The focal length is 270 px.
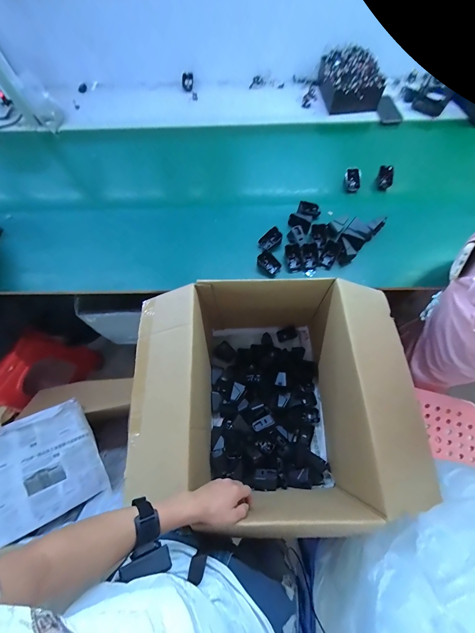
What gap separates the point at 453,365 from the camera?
723 millimetres

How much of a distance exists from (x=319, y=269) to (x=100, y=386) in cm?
90.2

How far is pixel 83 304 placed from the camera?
92.1cm

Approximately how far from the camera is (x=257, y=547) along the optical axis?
0.579 m

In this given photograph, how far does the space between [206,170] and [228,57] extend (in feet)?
1.360

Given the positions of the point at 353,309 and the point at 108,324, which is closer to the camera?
the point at 353,309

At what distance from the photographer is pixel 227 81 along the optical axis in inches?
44.18

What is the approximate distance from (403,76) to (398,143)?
255 mm

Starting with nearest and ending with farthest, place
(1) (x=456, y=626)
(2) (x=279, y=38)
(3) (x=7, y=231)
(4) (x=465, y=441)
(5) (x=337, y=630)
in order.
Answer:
1. (1) (x=456, y=626)
2. (5) (x=337, y=630)
3. (4) (x=465, y=441)
4. (3) (x=7, y=231)
5. (2) (x=279, y=38)

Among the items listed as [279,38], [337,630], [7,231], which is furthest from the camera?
[279,38]

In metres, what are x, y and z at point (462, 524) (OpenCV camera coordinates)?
(0.358, 0.331, 0.427)

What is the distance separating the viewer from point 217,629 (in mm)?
339

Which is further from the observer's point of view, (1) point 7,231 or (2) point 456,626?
(1) point 7,231

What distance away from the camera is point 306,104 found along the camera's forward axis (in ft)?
3.417

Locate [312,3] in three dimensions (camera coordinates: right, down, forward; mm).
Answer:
(287, -1193, 1024)

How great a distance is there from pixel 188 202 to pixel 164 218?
0.154 meters

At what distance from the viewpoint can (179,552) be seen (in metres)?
0.469

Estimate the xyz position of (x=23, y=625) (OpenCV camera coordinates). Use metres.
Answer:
(-0.163, 0.236, 0.205)

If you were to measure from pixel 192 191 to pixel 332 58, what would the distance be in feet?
2.369

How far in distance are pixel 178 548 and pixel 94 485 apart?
63.9 centimetres

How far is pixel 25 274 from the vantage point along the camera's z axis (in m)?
0.912

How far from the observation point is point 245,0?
102.6 cm

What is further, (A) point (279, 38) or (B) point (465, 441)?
(A) point (279, 38)
